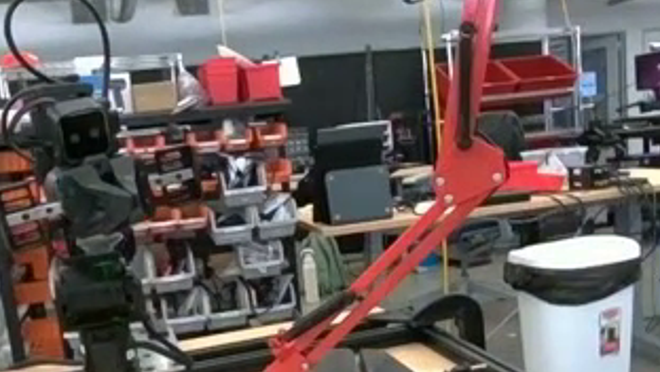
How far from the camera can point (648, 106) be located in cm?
501.8

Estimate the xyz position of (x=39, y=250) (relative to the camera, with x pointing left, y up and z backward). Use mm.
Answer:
(1025, -226, -2336)

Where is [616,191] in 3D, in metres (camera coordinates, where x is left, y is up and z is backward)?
(-1.028, -0.026, -2.547)

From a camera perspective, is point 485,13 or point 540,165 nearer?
point 485,13

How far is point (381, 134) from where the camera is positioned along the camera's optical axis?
7.725ft

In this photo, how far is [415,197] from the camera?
2.54 meters

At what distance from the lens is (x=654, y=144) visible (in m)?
4.58

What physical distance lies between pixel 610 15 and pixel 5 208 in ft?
14.40

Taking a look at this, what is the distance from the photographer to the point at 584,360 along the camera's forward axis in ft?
7.09

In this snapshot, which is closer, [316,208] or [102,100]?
[102,100]

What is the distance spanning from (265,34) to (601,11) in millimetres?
2390

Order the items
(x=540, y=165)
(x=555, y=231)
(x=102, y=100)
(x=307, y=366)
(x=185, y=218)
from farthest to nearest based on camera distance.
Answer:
(x=555, y=231) > (x=540, y=165) > (x=185, y=218) > (x=102, y=100) > (x=307, y=366)

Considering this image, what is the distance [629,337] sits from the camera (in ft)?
7.32

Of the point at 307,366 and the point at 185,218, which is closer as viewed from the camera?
the point at 307,366

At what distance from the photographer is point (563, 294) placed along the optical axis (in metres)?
2.11

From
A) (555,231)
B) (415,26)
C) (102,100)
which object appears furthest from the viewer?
(415,26)

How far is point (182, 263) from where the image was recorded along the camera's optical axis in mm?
2239

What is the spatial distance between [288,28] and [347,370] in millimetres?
4773

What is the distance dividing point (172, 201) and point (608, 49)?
12.800 feet

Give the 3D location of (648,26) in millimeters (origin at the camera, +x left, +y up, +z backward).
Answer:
(-2253, 1118, -5160)

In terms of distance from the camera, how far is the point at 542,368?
2189 millimetres

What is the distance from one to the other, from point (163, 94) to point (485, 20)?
1.87 m

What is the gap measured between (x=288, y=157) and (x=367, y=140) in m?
0.28
